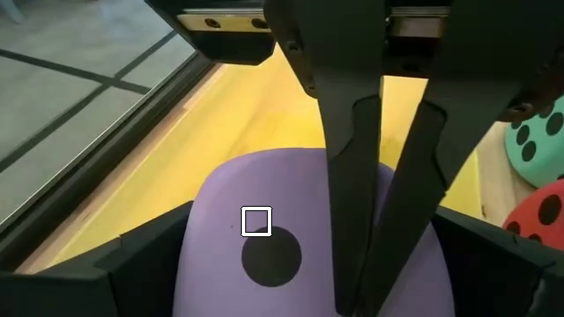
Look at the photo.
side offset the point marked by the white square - 1.7 cm to the left.
